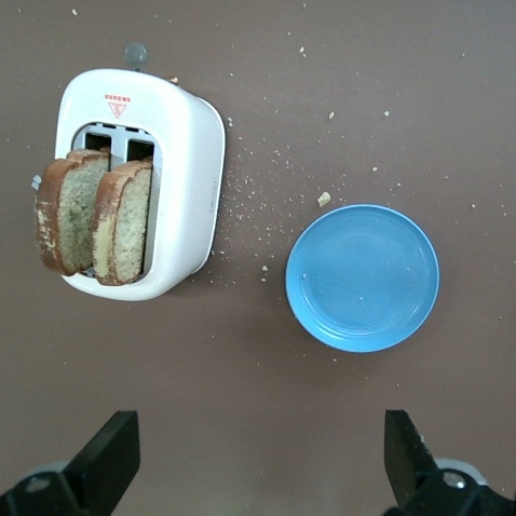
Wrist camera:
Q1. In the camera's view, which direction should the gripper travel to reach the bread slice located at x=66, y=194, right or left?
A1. left

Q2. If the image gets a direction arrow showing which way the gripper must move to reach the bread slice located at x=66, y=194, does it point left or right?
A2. left

